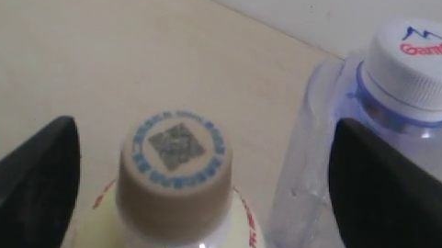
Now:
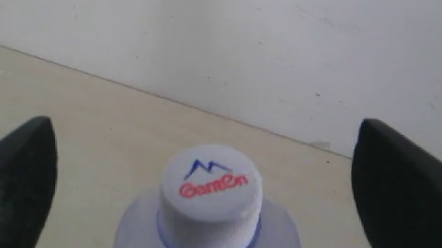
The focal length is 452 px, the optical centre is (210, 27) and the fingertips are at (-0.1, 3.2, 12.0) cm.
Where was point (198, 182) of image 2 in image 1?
[417, 44]
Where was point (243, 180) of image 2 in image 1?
out of view
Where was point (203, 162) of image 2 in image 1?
[417, 29]
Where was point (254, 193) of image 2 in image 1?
out of view
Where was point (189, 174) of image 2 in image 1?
[406, 36]
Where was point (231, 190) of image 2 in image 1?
out of view
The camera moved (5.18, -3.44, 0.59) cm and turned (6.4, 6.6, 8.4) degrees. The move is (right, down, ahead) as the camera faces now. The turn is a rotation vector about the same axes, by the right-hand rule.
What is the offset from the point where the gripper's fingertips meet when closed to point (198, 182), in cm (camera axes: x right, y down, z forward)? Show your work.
In image 1: (417, 44)
Lens distortion: small
With the camera's turn undone = (417, 44) rotated by (-6.4, -6.6, -8.4) degrees = (362, 67)
Disparity in x = 362 − 198 = 164 px
Pixels from centre = 362 − 210 = 152 px
Depth = (focal length × move right − pixels from centre × move ahead) ÷ disparity = (452 × 5.18 − 152 × 0.59) ÷ 164 = (2341.36 − 89.68) ÷ 164 = 2251.68 ÷ 164 = 13.7 cm
Right of the camera = (x − centre x) × depth ÷ focal length = (198 − 210) × 13.7 ÷ 452 = -0.4 cm
Down from the camera = (y − centre y) × depth ÷ focal length = (182 − 27) × 13.7 ÷ 452 = 4.7 cm
From the fingertips = (right, down, depth) − fingertips = (-0.4, 4.7, 13.7) − (-0.1, 3.2, 12.0) = (-0.3, 1.5, 1.7) cm
If I closed now, would that point be between the fingertips? no
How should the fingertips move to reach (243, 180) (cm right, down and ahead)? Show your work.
In image 1: out of view, so can't triangulate
Depth by eye ≈ 14.0 cm
Right of the camera = (x − centre x) × depth ÷ focal length = (243 − 210) × 14.0 ÷ 452 = 1.0 cm
Down from the camera = (y − centre y) × depth ÷ focal length = (180 − 27) × 14.0 ÷ 452 = 4.7 cm
From the fingertips = (right, down, depth) − fingertips = (1.0, 4.7, 14.0) − (-0.1, 3.2, 12.0) = (1.1, 1.5, 2.0) cm
If I closed now, would that point be between the fingertips? no
